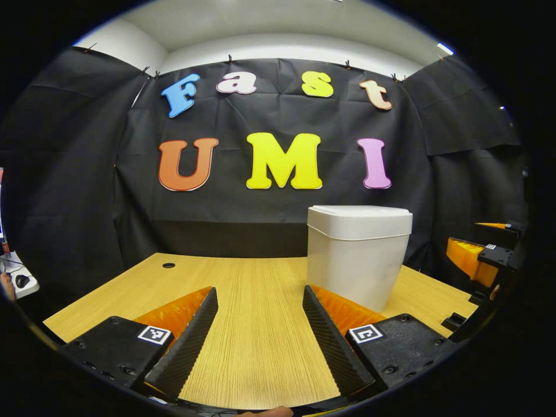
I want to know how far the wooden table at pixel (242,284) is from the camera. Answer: I'd estimate 50.5 centimetres.
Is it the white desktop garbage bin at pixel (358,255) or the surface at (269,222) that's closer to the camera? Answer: The nearer one is the white desktop garbage bin at pixel (358,255).
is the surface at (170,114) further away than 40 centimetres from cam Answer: Yes
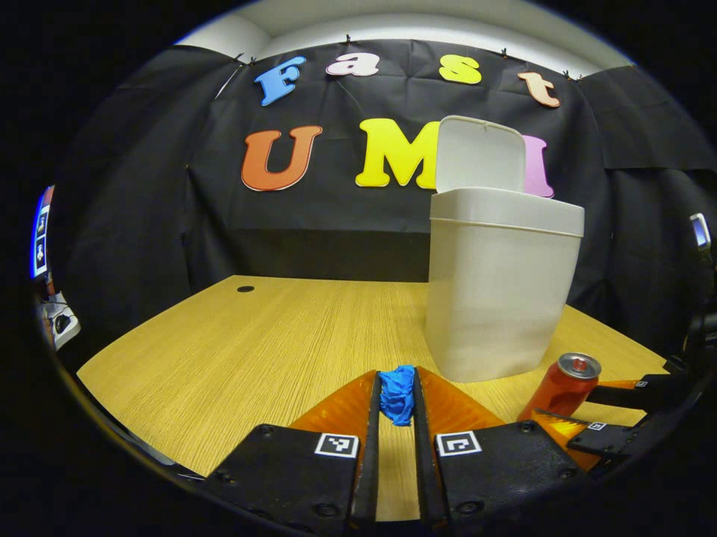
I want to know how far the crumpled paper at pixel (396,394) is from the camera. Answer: I'd estimate 11.5 centimetres.
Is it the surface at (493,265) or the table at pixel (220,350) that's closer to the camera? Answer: The nearer one is the surface at (493,265).
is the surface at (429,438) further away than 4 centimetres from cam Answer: Yes
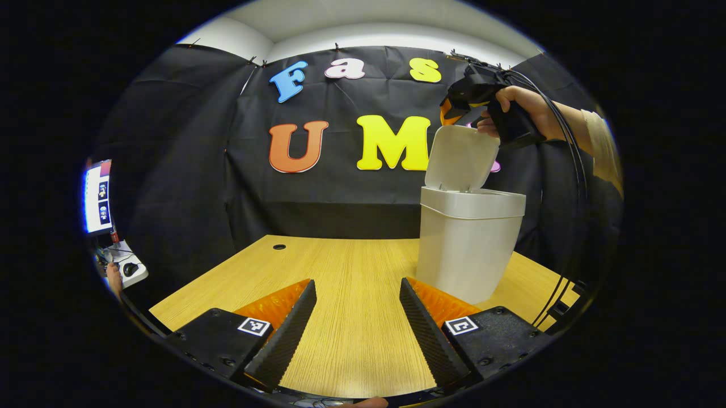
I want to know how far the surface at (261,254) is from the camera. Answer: I'd estimate 54.3 centimetres.
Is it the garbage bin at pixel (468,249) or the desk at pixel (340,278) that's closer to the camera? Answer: The nearer one is the garbage bin.
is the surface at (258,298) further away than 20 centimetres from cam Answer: Yes
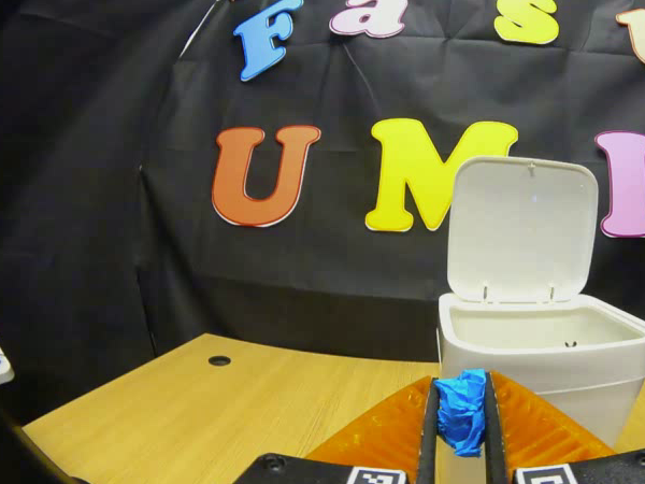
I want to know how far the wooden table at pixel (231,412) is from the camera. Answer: I'd estimate 51.6 centimetres.
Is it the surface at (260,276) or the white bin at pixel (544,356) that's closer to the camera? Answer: The nearer one is the white bin at pixel (544,356).
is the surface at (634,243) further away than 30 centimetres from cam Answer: Yes
